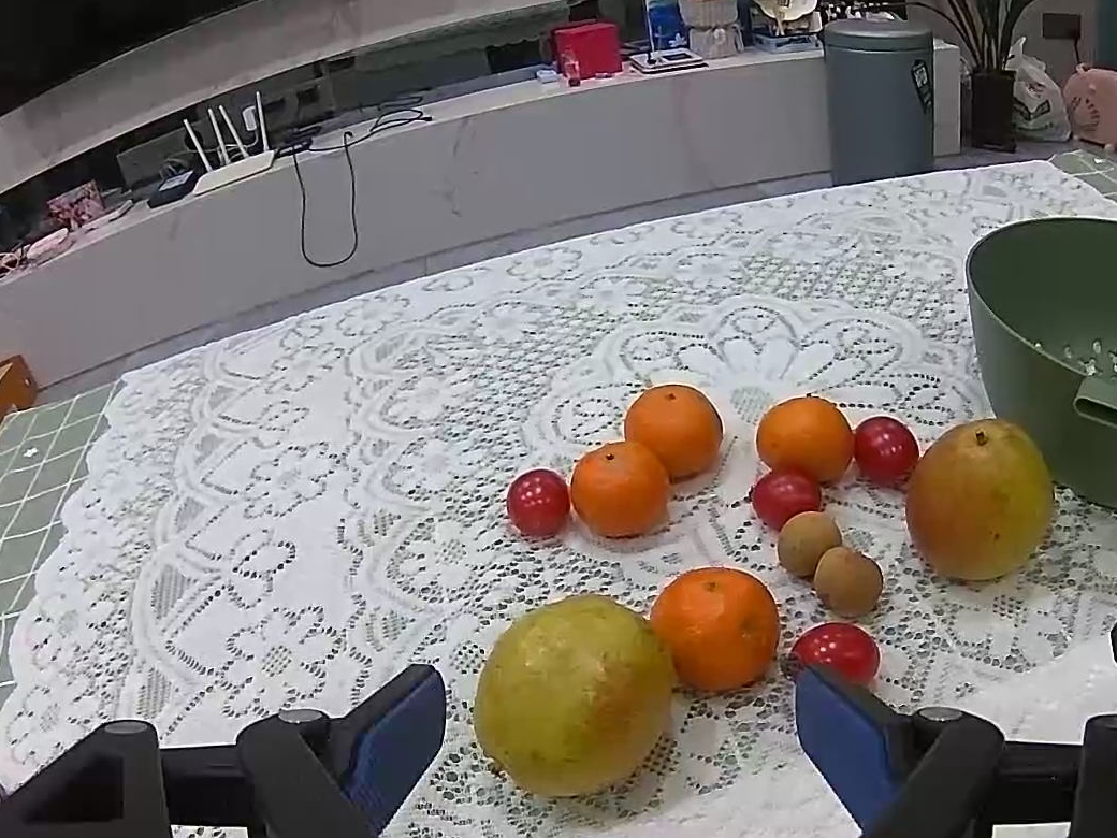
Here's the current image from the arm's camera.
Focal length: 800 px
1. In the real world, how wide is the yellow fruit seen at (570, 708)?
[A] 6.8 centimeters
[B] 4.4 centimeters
A
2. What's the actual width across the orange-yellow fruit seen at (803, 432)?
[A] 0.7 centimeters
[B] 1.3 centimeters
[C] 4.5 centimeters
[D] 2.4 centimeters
C
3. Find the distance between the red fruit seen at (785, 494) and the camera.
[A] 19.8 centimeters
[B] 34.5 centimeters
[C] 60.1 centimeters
B
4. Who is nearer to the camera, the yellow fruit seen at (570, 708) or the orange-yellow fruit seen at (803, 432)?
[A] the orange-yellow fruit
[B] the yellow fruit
B
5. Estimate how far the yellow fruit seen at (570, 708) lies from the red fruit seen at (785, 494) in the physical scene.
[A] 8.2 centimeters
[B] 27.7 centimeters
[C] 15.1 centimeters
C
